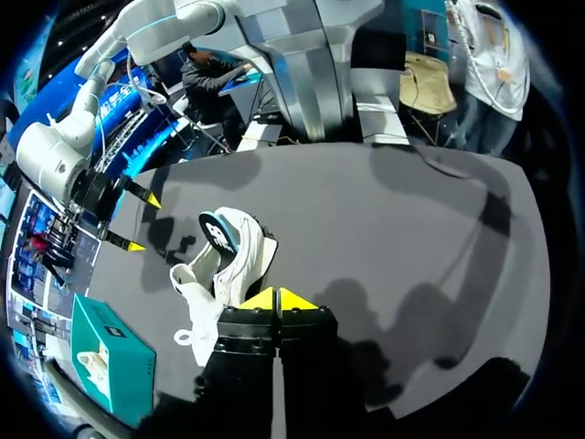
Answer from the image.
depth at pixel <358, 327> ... 25.6 cm
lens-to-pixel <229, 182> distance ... 49.6 cm
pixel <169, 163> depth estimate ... 216.2 cm
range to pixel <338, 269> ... 31.3 cm
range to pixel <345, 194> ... 38.1 cm
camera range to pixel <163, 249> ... 45.1 cm
